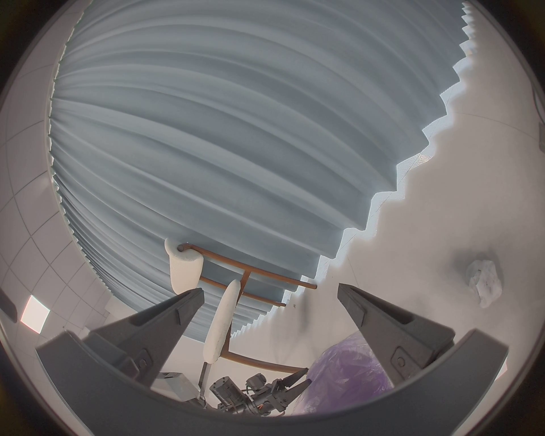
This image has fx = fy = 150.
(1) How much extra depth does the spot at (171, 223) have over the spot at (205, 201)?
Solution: 18.2 cm
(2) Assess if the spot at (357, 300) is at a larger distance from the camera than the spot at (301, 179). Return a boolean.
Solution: false
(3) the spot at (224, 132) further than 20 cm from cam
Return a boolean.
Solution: true
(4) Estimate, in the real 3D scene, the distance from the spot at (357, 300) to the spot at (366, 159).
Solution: 50.4 cm
